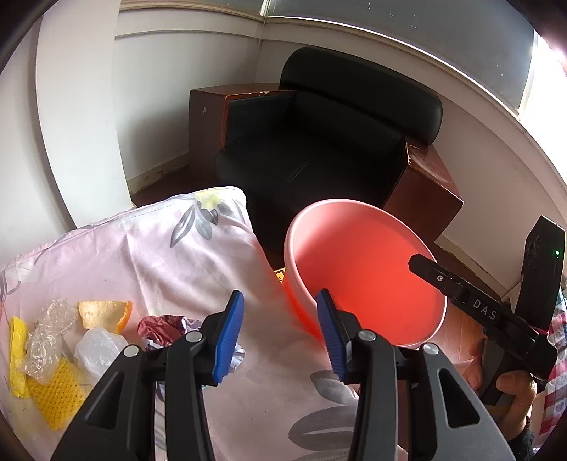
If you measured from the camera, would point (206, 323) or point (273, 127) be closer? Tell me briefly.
Going with point (206, 323).

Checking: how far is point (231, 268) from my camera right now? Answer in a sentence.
It's roughly 22.8 centimetres from the lens.

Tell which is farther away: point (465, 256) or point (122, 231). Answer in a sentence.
The farther one is point (465, 256).

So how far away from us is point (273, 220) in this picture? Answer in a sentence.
It's about 66.0 centimetres away.

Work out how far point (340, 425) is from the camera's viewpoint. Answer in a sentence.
I'd say 13.6 centimetres.

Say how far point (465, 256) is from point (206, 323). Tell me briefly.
About 163.1 centimetres, straight-line.

